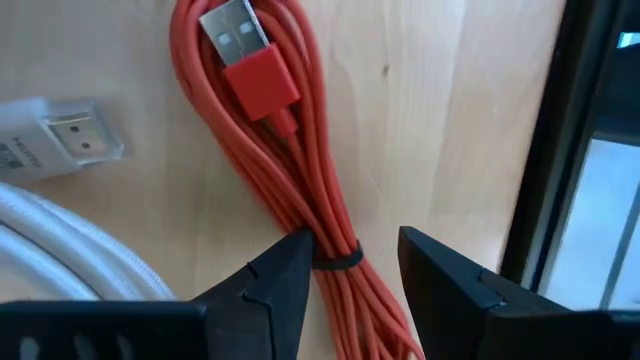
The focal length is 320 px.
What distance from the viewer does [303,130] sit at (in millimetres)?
96

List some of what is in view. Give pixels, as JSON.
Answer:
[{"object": "coiled red USB cable", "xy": [290, 159]}, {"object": "black tie", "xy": [335, 262]}]

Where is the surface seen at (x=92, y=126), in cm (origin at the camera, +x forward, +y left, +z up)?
(8.6, 6.2, 1.5)

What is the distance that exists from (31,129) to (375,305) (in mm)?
116

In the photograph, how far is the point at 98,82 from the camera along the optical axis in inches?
3.47

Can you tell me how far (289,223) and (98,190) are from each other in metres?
0.06

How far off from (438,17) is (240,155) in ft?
0.26

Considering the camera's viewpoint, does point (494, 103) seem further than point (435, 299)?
Yes

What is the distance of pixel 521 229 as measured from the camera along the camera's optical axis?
0.14 m

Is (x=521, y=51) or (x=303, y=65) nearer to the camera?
(x=303, y=65)

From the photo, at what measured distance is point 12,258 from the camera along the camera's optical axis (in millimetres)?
81

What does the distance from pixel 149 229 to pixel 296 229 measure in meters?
0.05

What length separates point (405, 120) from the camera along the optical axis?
11.0cm

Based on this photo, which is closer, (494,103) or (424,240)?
(424,240)

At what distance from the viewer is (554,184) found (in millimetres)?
135

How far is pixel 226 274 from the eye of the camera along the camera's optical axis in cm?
11.1

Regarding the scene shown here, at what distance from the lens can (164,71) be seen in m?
0.09

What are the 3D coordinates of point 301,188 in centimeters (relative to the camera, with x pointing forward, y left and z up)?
(10.0, 0.7, -0.2)
